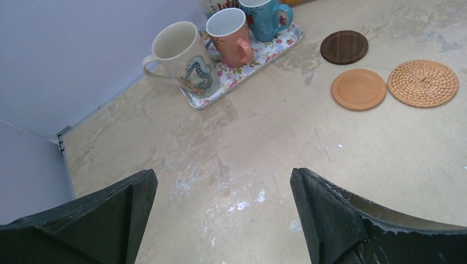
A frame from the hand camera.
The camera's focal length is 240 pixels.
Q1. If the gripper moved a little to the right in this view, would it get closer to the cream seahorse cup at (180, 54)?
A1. No

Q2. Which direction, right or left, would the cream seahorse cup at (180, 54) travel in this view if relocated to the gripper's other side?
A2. Right

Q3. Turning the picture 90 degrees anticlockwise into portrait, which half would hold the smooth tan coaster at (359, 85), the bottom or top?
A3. Top

